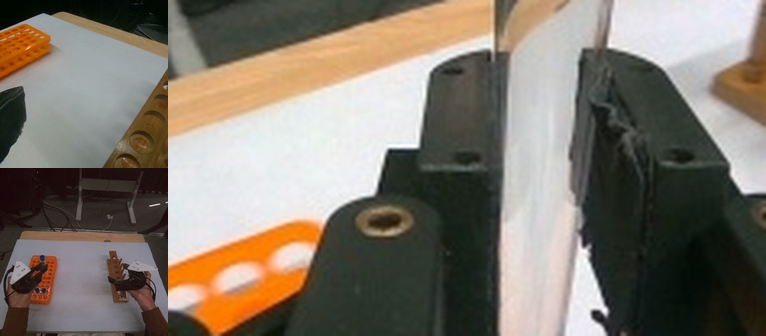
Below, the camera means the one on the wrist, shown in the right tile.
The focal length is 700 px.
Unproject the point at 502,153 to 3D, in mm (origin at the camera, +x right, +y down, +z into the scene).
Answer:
(4, -2, 83)

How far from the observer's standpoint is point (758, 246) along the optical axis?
0.223ft

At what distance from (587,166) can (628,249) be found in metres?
0.011

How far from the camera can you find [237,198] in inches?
15.10

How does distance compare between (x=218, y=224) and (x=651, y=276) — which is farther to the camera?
(x=218, y=224)

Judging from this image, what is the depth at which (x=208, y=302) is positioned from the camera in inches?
10.73

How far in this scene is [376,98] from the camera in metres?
0.452

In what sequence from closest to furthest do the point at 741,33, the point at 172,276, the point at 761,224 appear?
the point at 761,224, the point at 172,276, the point at 741,33

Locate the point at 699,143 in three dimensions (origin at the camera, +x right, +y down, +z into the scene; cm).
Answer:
(2.6, -0.3, 7.9)

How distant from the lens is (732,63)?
48.1 cm

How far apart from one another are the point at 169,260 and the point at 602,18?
325mm

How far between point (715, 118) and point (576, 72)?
0.386 metres

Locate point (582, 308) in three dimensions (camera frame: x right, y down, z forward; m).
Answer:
(0.053, 0.063, 0.326)

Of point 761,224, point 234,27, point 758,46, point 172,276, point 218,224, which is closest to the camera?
point 761,224

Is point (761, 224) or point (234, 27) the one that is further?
point (234, 27)

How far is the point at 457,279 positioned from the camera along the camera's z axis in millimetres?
84

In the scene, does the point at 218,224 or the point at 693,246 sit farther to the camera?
the point at 218,224

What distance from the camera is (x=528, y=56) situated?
0.075 m

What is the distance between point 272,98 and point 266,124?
58 mm

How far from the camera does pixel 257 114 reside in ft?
1.446

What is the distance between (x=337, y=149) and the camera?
1.354 ft
